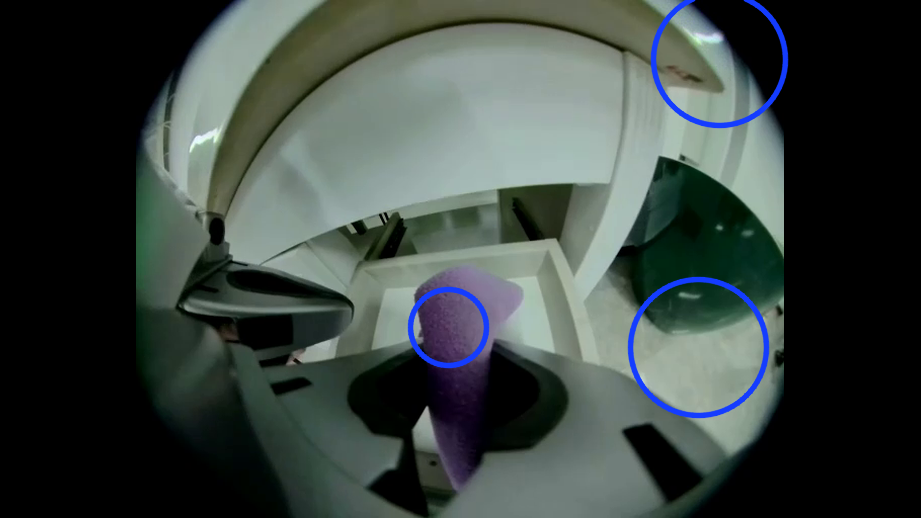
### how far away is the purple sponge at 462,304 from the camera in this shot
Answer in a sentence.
The camera depth at the purple sponge at 462,304 is 8.1 cm.

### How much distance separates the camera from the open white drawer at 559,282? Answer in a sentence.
In this image, the depth of the open white drawer at 559,282 is roughly 12.8 cm.

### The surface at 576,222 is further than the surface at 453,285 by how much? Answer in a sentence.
Compared with the surface at 453,285, the surface at 576,222 is farther from the lens by 4.1 cm.

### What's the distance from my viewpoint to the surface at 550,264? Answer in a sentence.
The estimated depth of the surface at 550,264 from the camera is 14.5 cm.

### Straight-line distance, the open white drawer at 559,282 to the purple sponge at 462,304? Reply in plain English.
Straight-line distance, the open white drawer at 559,282 to the purple sponge at 462,304: 10.3 cm.

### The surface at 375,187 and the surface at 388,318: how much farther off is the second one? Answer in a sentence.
The difference in camera distance, the surface at 388,318 minus the surface at 375,187, is 11.1 cm.

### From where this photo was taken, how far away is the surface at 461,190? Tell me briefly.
The camera depth at the surface at 461,190 is 8.8 cm.

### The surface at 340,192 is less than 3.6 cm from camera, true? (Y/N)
N

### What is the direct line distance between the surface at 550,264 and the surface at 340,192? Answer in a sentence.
The segment joining the surface at 550,264 and the surface at 340,192 has a length of 19.2 cm.

